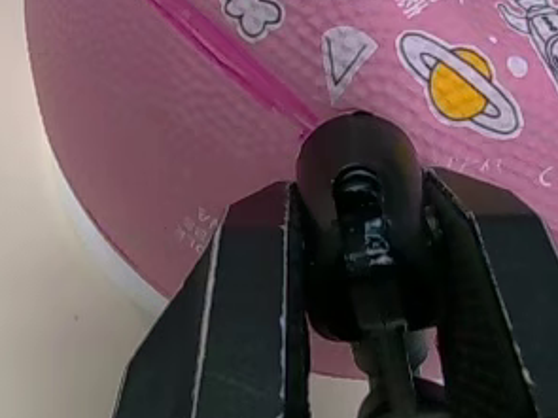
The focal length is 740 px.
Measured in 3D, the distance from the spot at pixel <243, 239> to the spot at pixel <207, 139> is 41 mm.
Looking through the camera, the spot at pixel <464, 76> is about 108 mm away.
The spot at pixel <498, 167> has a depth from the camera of 112 mm.
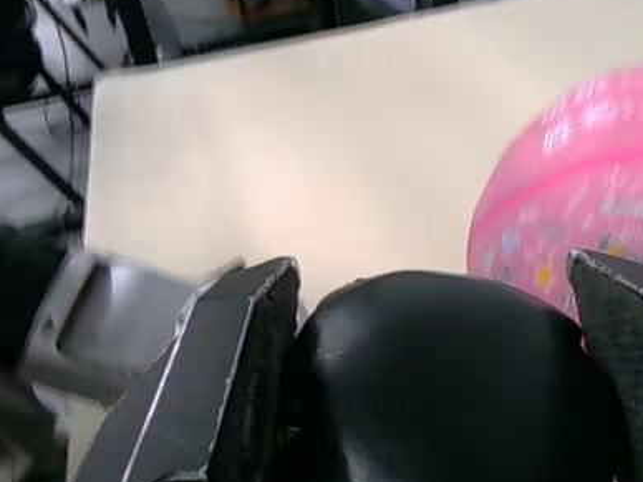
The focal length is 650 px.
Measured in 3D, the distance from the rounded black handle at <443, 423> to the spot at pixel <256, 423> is 21 mm.
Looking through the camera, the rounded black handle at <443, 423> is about 71 mm away.
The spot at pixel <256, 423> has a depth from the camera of 70 mm.
